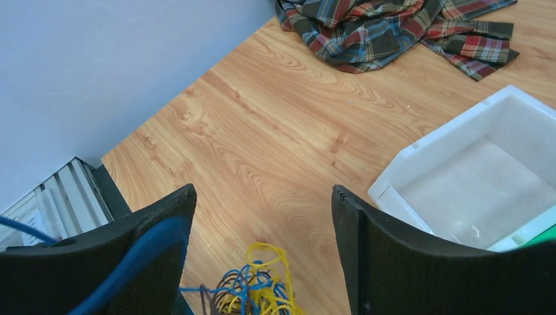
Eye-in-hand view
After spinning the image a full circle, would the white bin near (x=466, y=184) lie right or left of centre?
right

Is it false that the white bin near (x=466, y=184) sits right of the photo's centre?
no

